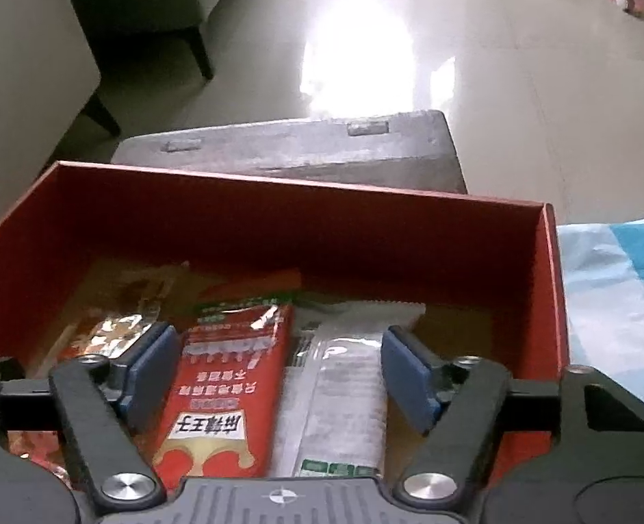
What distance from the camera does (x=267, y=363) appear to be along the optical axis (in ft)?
0.74

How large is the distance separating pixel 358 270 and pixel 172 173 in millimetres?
111

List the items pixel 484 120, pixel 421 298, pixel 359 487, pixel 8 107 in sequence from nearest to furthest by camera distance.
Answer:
pixel 359 487 < pixel 421 298 < pixel 8 107 < pixel 484 120

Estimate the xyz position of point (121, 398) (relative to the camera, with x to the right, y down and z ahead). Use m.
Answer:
(-0.036, 0.025, 0.086)

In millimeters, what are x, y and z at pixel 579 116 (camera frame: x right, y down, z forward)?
(422, -226, 730)

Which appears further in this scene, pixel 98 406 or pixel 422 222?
pixel 422 222

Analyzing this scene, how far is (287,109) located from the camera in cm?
80.7

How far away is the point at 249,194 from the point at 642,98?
82.1cm

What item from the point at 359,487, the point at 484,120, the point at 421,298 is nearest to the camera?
the point at 359,487

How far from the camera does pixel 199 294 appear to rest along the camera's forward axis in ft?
0.91

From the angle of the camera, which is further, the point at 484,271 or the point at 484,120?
the point at 484,120

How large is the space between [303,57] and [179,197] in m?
0.73

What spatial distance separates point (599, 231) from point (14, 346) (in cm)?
36.0

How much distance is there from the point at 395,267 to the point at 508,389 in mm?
170

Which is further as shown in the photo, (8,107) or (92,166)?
(8,107)

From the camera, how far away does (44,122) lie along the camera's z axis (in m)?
0.60

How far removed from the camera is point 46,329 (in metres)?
0.27

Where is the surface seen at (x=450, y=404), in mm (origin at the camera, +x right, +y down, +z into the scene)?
(22, 24, 82)

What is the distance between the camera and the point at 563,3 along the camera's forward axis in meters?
0.97

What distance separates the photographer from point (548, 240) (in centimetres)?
20.6

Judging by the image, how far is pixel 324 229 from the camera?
0.26 m

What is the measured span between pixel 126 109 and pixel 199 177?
698 mm

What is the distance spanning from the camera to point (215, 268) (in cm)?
28.9
